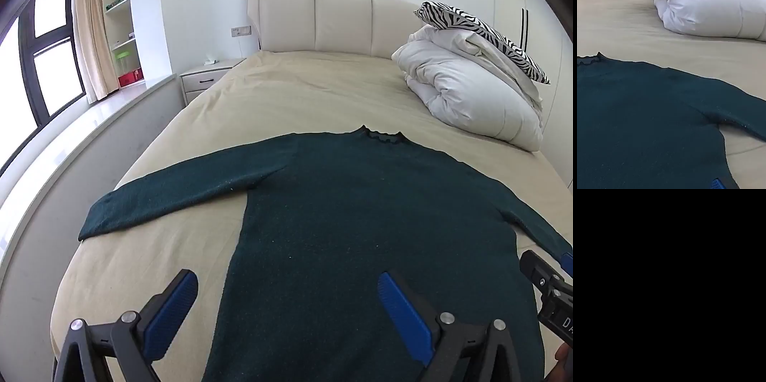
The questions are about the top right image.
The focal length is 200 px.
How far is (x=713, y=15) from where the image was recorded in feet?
1.88

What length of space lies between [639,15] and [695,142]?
0.64 m

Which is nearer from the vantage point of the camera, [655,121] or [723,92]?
[655,121]

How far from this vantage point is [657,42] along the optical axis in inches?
21.91

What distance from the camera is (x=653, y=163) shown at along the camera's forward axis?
24.3 cm

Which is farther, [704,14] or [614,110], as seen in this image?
[704,14]

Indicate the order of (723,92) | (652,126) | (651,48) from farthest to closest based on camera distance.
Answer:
(651,48) > (723,92) > (652,126)

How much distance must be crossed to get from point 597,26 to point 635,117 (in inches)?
17.54

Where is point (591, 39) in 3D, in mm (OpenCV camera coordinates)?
(-219, -164, 525)

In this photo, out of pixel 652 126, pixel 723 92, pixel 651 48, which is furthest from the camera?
pixel 651 48

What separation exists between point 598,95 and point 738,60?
1.321 ft

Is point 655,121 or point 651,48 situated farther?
point 651,48

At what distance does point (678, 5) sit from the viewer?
597 millimetres

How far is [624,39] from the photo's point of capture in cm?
54.7

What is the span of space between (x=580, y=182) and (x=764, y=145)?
29.7cm

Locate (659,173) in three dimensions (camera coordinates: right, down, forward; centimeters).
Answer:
(-1.3, 9.7, 23.4)

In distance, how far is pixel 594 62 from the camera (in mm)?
410

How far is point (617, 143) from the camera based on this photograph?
0.26m

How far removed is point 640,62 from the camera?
440 mm

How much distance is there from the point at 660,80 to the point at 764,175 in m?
0.26

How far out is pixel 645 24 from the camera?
677 mm

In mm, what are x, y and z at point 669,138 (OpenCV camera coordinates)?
(-2, 62, 284)

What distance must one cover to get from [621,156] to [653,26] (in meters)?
0.53
